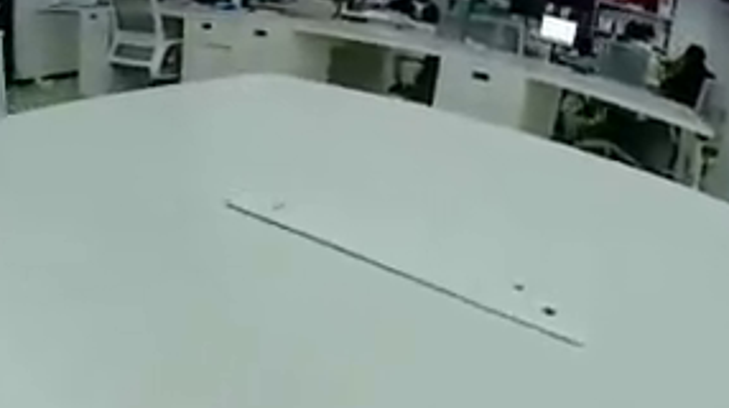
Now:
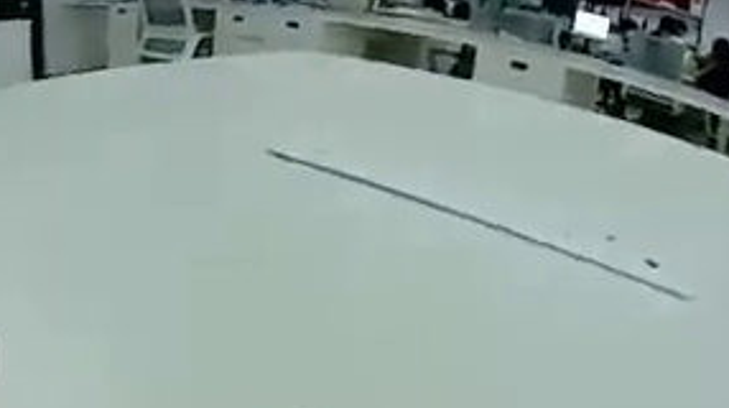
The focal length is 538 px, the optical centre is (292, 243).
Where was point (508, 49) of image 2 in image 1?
[471, 59]
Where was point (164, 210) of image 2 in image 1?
[138, 268]
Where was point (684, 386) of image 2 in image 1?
out of view
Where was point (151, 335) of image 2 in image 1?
[134, 385]
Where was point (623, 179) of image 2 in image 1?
[552, 218]
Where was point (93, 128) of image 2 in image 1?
[71, 175]
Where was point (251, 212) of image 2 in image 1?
[210, 270]
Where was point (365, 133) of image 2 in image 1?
[315, 180]
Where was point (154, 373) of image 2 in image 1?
out of view
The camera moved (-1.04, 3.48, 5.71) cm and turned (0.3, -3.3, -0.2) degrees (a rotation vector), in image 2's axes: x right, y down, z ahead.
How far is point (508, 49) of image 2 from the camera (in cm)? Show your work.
In image 1: (471, 59)
Lens distortion: too large to triangulate
Depth by eye ~ 203.8 cm
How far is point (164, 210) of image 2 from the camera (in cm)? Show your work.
In image 1: (138, 268)
Lens distortion: small
Without the rotation = (138, 268) rotated by (-0.3, 3.3, 0.2) degrees = (171, 270)
Disparity in y = 270 - 210 = 60 px
Pixels from centre = 270 - 243 = 27 px
Depth = (focal length * move down - pixels from centre * move ahead) / disparity = (538 * 3.48 - 27 * 5.71) / 60 = (1872.24 - 154.17) / 60 = 1718.07 / 60 = 28.6 cm
